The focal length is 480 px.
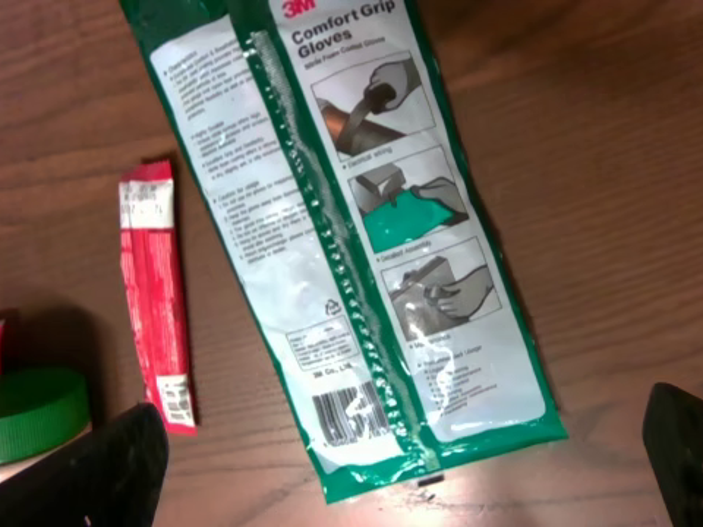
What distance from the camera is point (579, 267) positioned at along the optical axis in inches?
9.27

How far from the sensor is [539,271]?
0.785ft

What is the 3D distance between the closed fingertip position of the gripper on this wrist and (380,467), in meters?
0.18

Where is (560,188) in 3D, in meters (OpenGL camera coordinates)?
(0.105, 0.038, -0.230)

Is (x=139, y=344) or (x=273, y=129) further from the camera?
(x=139, y=344)

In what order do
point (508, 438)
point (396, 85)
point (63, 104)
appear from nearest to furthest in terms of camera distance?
point (396, 85) < point (508, 438) < point (63, 104)

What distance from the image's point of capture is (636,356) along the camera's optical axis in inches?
9.38

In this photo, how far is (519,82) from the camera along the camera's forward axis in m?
0.23

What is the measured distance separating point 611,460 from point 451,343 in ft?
0.38

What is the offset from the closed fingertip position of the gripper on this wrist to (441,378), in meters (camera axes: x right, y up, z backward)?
(0.038, -0.025, -0.146)

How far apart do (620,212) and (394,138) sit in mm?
119

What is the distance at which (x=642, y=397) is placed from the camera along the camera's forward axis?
0.24 metres

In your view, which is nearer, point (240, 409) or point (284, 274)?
point (284, 274)

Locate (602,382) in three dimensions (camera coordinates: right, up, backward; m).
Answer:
(0.135, -0.064, -0.244)

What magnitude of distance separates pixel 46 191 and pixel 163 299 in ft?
0.31

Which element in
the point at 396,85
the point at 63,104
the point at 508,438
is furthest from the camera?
the point at 63,104

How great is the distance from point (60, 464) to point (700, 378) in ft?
0.92

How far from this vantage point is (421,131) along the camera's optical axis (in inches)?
8.75

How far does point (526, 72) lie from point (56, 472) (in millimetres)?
233

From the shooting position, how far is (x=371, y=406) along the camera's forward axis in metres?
0.25

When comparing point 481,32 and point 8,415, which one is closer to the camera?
point 481,32

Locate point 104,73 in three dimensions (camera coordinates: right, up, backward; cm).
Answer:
(-13.0, 10.0, -26.1)

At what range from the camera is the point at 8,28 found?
0.27m

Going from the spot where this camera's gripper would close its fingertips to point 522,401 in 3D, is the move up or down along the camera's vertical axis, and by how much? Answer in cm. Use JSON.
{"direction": "down", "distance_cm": 3.7}

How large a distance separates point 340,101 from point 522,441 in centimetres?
19.6

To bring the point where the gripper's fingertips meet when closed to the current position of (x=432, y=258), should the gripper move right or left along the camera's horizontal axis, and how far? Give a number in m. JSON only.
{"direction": "right", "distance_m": 0.032}

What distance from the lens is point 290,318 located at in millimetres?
253
